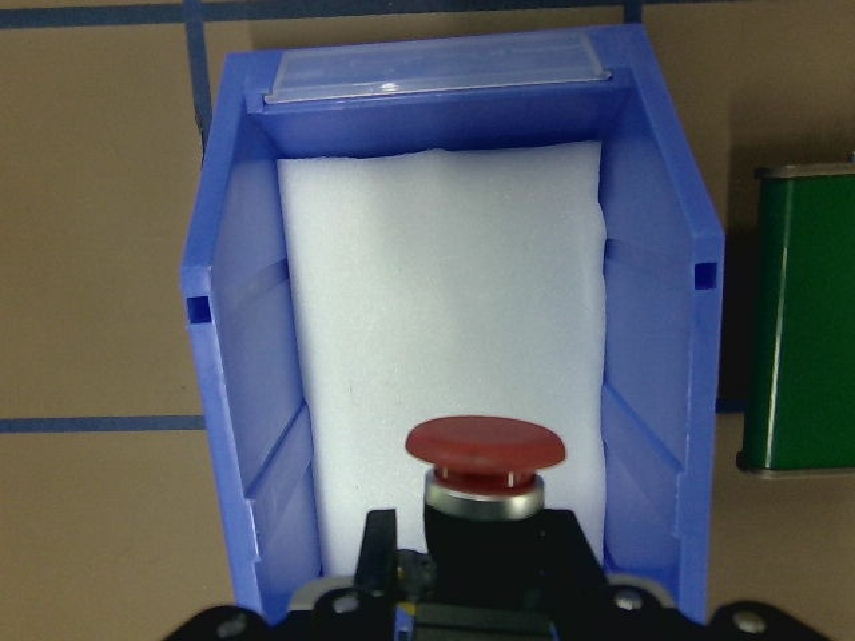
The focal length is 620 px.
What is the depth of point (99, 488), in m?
0.400
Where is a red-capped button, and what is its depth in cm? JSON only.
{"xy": [476, 453], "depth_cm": 14.9}
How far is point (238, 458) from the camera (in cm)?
25.5
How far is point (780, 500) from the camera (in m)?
0.405
